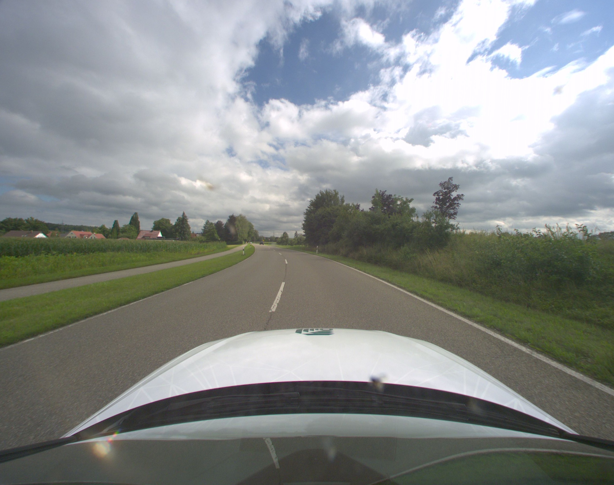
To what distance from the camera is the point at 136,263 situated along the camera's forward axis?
16.5 meters

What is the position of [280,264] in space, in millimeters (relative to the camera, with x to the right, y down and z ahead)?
(-2222, 1657, 16502)

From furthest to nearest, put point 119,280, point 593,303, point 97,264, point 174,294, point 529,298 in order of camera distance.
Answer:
point 97,264, point 119,280, point 174,294, point 529,298, point 593,303

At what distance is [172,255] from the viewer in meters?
23.8

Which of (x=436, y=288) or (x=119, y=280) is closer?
(x=436, y=288)

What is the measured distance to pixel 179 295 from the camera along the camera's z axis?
7.10 meters

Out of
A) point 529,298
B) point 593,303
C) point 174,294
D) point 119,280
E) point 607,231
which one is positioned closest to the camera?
point 593,303

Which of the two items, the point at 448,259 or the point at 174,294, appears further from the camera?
the point at 448,259

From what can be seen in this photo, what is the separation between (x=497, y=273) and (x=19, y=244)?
44989mm

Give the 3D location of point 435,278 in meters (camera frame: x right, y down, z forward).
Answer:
(5.02, 1.48, 9.30)

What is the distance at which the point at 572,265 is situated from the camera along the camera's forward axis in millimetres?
5818

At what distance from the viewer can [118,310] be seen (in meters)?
5.49

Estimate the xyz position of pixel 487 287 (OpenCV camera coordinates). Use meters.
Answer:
(5.36, 1.39, 7.00)

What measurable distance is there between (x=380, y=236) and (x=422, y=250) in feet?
17.3

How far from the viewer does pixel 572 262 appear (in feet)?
19.1

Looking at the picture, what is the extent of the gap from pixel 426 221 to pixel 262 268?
9.78 m

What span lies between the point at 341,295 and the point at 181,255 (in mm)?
25237

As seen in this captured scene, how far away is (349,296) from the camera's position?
6455 millimetres

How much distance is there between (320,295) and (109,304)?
542cm

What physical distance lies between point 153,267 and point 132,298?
11.2 meters

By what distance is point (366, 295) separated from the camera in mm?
6521

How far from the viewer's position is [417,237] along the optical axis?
48.8 feet
